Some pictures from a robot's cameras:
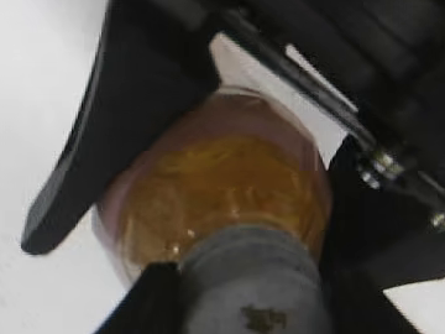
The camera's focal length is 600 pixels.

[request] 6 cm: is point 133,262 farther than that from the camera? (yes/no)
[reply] yes
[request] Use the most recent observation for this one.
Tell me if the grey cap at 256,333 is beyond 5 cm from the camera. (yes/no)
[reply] yes
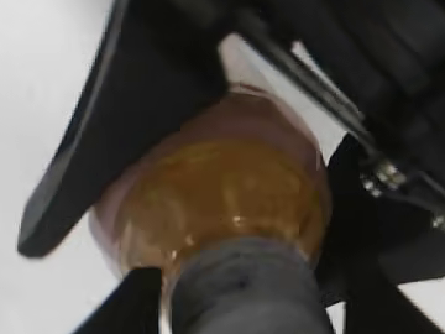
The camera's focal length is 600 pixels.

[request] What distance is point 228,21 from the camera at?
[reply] 12.5 cm
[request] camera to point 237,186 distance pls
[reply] 12.9 cm
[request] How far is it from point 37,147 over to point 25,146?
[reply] 0.6 cm
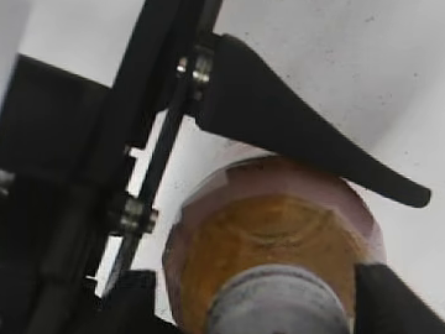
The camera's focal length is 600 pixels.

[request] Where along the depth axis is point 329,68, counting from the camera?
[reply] 31.5 cm
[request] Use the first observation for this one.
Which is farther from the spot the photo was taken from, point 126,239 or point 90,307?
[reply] point 90,307
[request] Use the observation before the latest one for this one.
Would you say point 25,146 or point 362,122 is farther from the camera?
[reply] point 25,146
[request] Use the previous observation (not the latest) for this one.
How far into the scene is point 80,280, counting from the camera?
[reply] 34.1 cm
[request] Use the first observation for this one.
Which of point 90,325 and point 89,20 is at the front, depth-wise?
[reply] point 89,20
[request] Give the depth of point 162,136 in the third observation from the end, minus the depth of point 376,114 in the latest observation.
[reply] -17.8 cm
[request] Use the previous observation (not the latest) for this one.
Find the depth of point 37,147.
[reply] 30.8 cm
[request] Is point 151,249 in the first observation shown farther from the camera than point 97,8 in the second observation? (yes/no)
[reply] no
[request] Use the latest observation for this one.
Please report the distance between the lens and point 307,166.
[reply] 16.5 cm
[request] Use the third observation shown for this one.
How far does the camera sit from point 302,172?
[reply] 16.3 cm
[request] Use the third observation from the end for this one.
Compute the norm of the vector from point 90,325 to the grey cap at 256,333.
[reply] 26.5 cm
